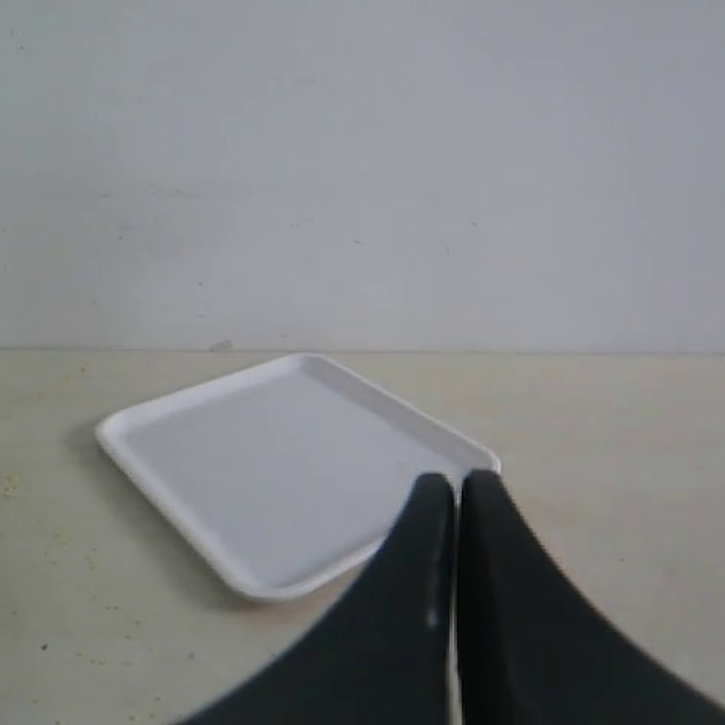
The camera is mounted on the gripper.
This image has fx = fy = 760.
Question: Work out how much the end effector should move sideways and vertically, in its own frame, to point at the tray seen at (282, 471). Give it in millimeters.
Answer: The gripper should go 121 mm left and 209 mm down.

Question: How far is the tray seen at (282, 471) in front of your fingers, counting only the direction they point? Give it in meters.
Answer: 0.358 m more.

